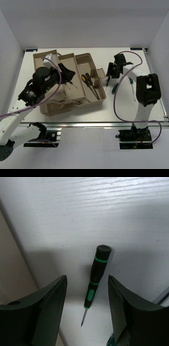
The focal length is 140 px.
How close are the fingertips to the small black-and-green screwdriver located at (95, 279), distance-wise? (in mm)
24 mm
